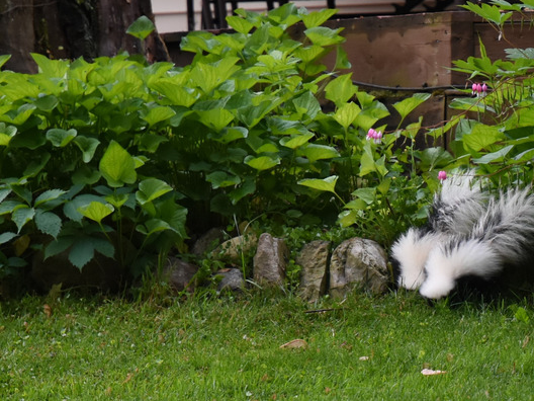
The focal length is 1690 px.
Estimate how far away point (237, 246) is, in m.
8.102
